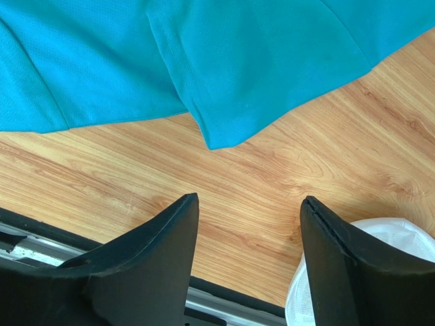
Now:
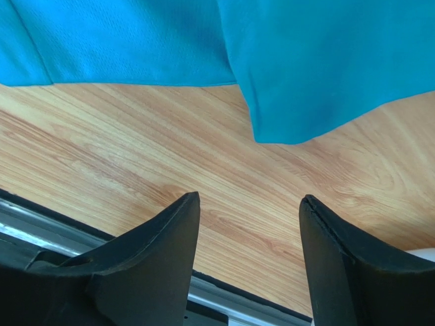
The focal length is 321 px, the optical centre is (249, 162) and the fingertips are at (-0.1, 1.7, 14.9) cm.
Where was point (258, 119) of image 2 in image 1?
[206, 131]
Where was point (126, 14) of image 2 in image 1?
[112, 77]
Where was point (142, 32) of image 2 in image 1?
[123, 86]
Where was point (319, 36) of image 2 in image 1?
[235, 73]
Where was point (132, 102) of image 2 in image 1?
[122, 136]
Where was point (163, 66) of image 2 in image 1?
[139, 106]
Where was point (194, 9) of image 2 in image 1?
[153, 68]
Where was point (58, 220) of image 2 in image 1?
[74, 245]
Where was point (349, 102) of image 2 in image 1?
[264, 111]
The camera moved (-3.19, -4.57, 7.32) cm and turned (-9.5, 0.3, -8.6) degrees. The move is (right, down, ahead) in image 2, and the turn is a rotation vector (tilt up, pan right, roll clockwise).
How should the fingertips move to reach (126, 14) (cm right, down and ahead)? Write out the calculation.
In image 1: (112, 77)
Lens distortion: small
With the camera's turn undone = (112, 77) rotated by (9.5, -0.3, 8.6) degrees = (120, -5)
Parallax in y = -5 − 14 = -19 px
Pixels from centre = -5 − 162 = -167 px
Depth = (focal length × move down − pixels from centre × move ahead) ÷ parallax = (321 × (-4.57) − (-167) × 7.32) ÷ (-19) = (-1466.97 − (-1222.44)) ÷ (-19) = -244.53 ÷ (-19) = 12.9 cm
Right of the camera = (x − centre x) × depth ÷ focal length = (126 − 249) × 12.9 ÷ 321 = -4.9 cm
Down from the camera = (y − centre y) × depth ÷ focal length = (14 − 162) × 12.9 ÷ 321 = -5.9 cm
Offset = (right, down, depth) − fingertips = (-4.9, -5.9, 12.9) − (-0.1, 1.7, 14.9) = (-4.8, -7.6, -2.0) cm
Is that point where the fingertips would close? no
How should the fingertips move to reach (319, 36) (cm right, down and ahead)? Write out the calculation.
In image 1: (235, 73)
Lens distortion: small
With the camera's turn undone = (235, 73) rotated by (9.5, -0.3, 8.6) degrees = (251, 11)
Parallax in x = 251 − 319 = -68 px
Pixels from centre = 251 − 249 = 2 px
Depth = (focal length × move right − pixels from centre × move ahead) ÷ parallax = (321 × (-3.19) − 2 × 7.32) ÷ (-68) = (-1023.99 − 14.64) ÷ (-68) = -1038.63 ÷ (-68) = 15.3 cm
Right of the camera = (x − centre x) × depth ÷ focal length = (319 − 249) × 15.3 ÷ 321 = 3.3 cm
Down from the camera = (y − centre y) × depth ÷ focal length = (36 − 162) × 15.3 ÷ 321 = -6.0 cm
Offset = (right, down, depth) − fingertips = (3.3, -6.0, 15.3) − (-0.1, 1.7, 14.9) = (3.4, -7.7, 0.4) cm
Is that point where the fingertips would close? no
